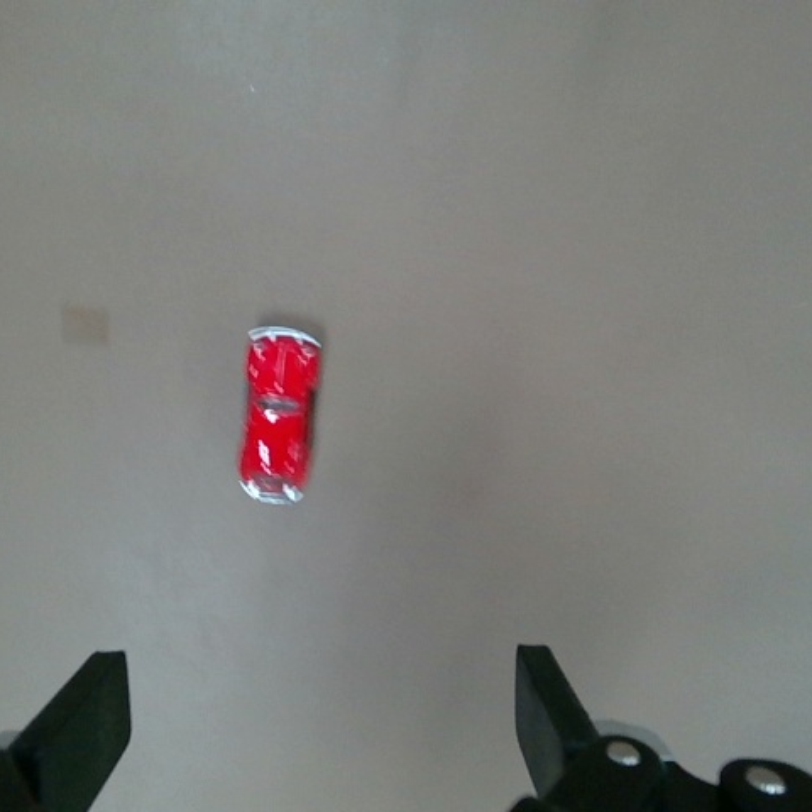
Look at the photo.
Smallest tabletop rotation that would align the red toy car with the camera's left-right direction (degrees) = 82
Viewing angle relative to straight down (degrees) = 19
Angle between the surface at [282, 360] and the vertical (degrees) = 74
